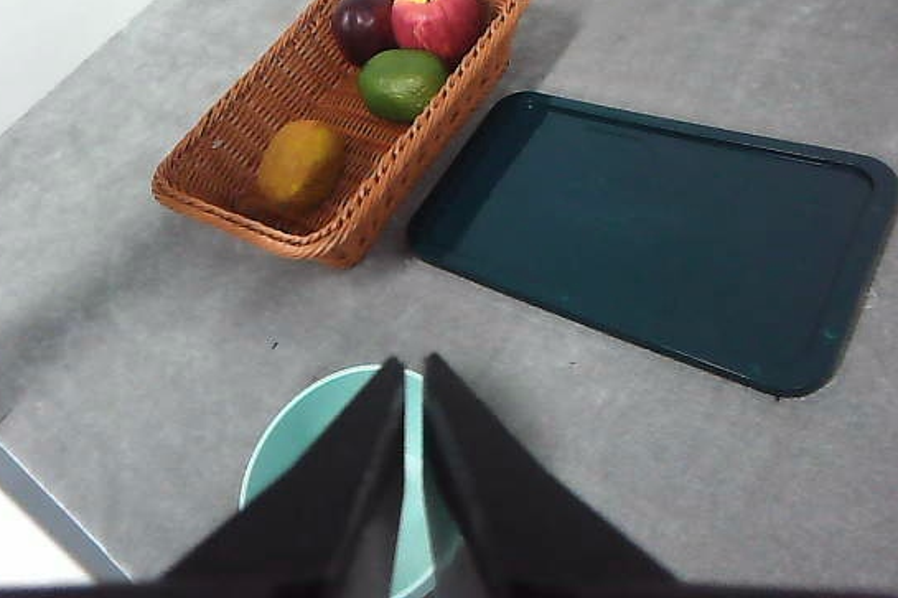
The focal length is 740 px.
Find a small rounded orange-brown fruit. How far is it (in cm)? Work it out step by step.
Position in the image: (302, 162)
Opposite edges: (277, 213), (322, 123)
Apparent span = √((322 − 277)² + (213 − 123)²) = 101 px
Real span ≈ 7.4 cm
Depth = focal length × real span ÷ apparent span = 740 × 7.4 ÷ 101 = 54.2 cm
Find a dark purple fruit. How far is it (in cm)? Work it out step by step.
Position in the image: (363, 20)
Opposite edges: (336, 37), (391, 10)
Apparent span = √((391 − 336)² + (37 − 10)²) = 61 px
Real span ≈ 5.2 cm
Depth = focal length × real span ÷ apparent span = 740 × 5.2 ÷ 61 = 63.1 cm
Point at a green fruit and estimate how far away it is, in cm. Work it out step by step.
Position in the image: (402, 83)
Opposite edges: (372, 113), (423, 51)
Apparent span = √((423 − 372)² + (113 − 51)²) = 80 px
Real span ≈ 6.1 cm
Depth = focal length × real span ÷ apparent span = 740 × 6.1 ÷ 80 = 56.4 cm
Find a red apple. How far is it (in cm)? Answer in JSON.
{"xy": [435, 14], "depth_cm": 55.1}
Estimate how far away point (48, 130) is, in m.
0.764
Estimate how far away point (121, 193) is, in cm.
65.8
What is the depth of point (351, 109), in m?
0.615
